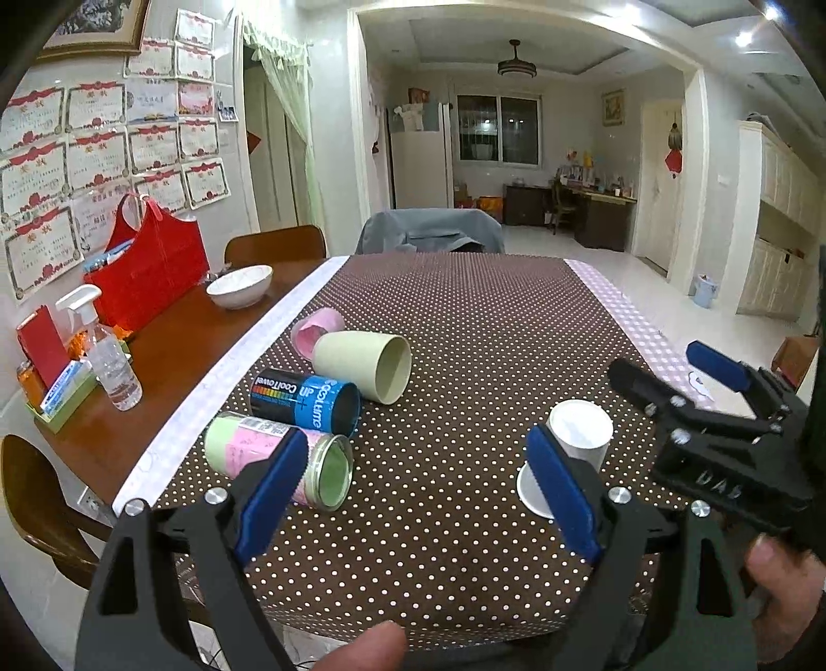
[request] To set a cup down as far from the red bag at (164, 261) as possible, which side of the image should it go on, left or right?
[reply] right
[request] Trimming one side off the image so that the red bag at (164, 261) stays in, which side goes, the right or left?
[reply] right
